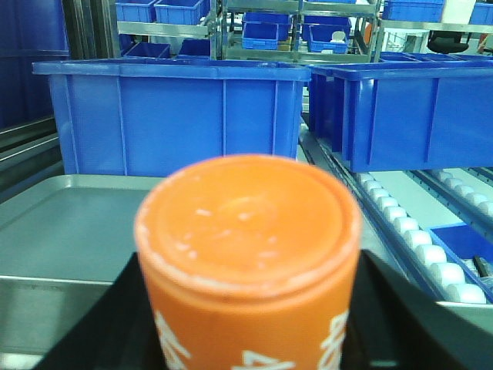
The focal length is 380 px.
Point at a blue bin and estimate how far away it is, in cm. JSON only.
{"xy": [139, 117], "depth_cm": 50.6}
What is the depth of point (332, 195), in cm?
8.2
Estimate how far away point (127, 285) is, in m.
0.091
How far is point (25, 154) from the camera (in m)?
0.612
